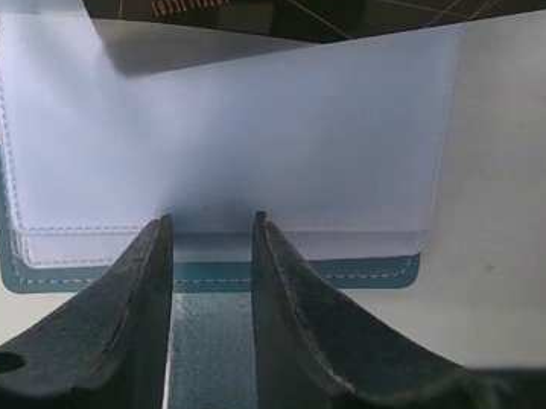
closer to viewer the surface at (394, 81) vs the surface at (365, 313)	the surface at (365, 313)
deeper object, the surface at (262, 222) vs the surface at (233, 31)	the surface at (262, 222)
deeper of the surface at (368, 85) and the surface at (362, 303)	the surface at (362, 303)
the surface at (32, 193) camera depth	14.4 centimetres
